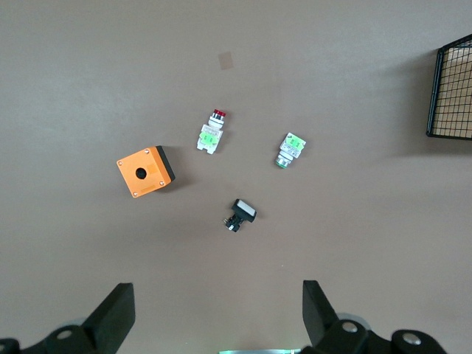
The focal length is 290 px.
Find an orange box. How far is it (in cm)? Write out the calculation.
Position in the image: (146, 171)
Endpoints: (124, 180), (167, 161)
Span in the image = sqrt((167 - 124)**2 + (180 - 161)**2) = 47 px
Physical span ~ 8.7 cm
Distance from the camera = focal length * physical span / span in the image = 290 * 8.7 / 47 = 53.7 cm
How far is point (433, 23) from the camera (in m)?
0.496
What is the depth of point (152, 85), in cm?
55.5
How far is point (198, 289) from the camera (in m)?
0.642
